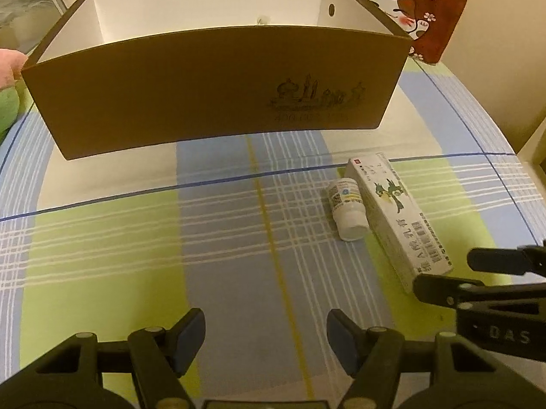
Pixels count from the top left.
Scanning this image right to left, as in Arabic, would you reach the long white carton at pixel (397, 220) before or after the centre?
before
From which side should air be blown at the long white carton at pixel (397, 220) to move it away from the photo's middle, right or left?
left
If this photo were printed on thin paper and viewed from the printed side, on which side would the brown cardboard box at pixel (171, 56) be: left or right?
left
